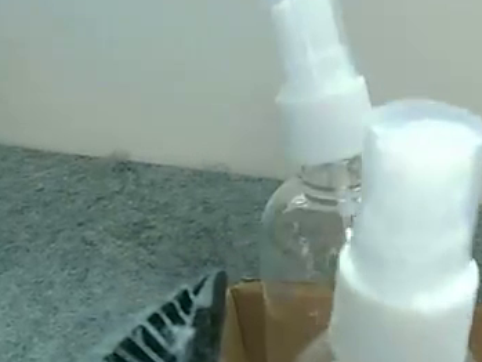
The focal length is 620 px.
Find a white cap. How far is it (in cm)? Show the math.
Pixel: (406, 286)
Endpoints: (351, 237), (471, 256)
Span in pixels = √((471 - 351)² + (256 - 237)²) = 121 px
Real span ≈ 1.8 cm
Distance from the camera = focal length × real span / span in pixels = 620 × 1.8 / 121 = 9.2 cm
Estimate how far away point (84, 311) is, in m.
0.264
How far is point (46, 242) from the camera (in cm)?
30.8
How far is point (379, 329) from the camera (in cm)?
9.4
